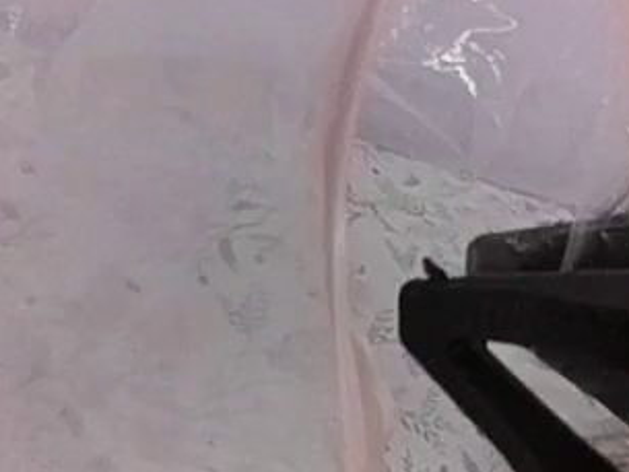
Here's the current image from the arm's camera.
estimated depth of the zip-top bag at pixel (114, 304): 40.0 cm
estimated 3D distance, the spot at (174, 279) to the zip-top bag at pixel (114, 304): 4.6 cm
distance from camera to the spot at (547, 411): 11.9 cm
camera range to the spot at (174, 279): 43.3 cm
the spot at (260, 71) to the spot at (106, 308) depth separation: 18.4 cm
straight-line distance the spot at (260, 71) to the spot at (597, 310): 51.0 cm
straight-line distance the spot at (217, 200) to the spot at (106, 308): 13.2 cm
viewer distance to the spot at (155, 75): 55.1 cm
